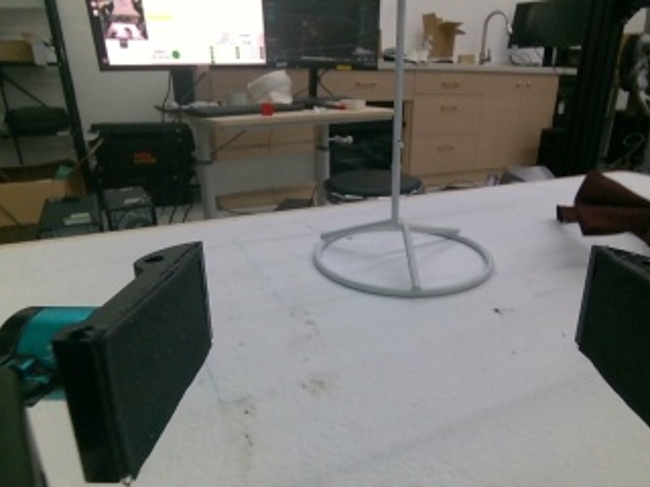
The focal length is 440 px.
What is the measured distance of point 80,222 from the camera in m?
1.376

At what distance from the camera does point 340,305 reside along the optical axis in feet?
0.917

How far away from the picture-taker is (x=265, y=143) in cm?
238.4

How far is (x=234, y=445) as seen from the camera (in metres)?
0.176

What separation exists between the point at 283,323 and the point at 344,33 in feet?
6.342

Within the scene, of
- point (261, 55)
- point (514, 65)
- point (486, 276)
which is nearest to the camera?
point (486, 276)

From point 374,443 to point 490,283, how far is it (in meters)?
0.169

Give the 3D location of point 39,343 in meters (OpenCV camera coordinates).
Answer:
(-0.045, 0.016, 0.072)

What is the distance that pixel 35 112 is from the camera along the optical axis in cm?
249.9

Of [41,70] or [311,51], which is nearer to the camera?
[311,51]

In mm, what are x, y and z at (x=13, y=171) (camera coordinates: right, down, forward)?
(-1566, -363, 2296)

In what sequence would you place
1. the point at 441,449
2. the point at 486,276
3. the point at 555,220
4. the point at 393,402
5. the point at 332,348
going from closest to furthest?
the point at 441,449 < the point at 393,402 < the point at 332,348 < the point at 486,276 < the point at 555,220

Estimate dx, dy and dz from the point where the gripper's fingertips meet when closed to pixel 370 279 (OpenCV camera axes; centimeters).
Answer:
(1.7, 1.8, 20.1)

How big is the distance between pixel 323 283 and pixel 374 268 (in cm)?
4.4

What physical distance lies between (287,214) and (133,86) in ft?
9.150

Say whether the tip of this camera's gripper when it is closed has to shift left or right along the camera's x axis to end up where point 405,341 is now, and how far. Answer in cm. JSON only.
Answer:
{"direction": "right", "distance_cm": 2.8}

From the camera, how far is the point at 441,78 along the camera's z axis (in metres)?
2.888

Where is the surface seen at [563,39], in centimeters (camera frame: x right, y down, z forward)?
(177.0, -151.5, 315.2)

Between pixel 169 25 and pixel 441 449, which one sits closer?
pixel 441 449

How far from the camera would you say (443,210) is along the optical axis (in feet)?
1.525

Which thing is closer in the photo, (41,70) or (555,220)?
(555,220)

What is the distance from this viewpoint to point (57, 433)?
185 millimetres

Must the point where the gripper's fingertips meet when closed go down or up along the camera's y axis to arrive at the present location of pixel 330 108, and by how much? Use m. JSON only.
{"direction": "up", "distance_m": 0.553}

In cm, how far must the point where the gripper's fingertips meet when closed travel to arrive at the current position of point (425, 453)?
9.6

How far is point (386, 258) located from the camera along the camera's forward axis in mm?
347

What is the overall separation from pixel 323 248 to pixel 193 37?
151.5 centimetres

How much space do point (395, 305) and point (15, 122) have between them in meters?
2.863
